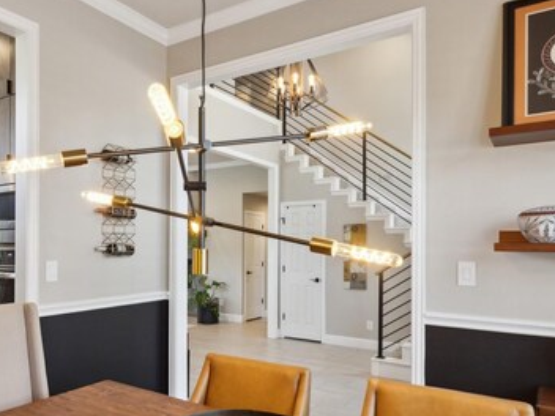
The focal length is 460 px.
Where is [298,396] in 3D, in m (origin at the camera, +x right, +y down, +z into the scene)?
(0.07, 0.69, 1.66)

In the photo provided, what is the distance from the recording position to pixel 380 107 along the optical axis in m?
6.70

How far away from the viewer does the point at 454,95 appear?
8.32 feet

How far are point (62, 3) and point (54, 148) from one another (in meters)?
0.88

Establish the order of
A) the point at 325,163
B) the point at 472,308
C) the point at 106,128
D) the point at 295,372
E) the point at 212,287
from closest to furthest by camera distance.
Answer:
the point at 295,372 < the point at 472,308 < the point at 106,128 < the point at 325,163 < the point at 212,287

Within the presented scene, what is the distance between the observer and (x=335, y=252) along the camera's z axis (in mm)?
1139

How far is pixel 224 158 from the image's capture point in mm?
7086

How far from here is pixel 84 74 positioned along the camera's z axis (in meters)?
2.85

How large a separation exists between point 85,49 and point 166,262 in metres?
1.54

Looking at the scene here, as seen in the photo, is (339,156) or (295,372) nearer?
(295,372)

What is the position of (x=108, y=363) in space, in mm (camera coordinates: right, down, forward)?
(-1114, 1020, 2835)

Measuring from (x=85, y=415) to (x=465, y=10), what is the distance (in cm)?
255

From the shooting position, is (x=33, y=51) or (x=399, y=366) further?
(x=399, y=366)

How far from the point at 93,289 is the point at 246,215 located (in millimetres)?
5635

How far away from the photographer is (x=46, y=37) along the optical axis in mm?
2623

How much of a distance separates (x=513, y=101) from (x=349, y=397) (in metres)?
2.95

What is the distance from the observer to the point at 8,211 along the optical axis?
9.21 feet

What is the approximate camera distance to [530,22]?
7.86 feet

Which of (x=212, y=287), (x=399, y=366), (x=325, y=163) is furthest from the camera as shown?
(x=212, y=287)

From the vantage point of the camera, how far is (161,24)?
3.39 meters

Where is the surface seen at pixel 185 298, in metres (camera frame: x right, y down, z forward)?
(-0.71, 0.69, 3.39)

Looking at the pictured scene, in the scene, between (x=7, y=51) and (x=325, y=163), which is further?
(x=325, y=163)

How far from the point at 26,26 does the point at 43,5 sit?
20 cm
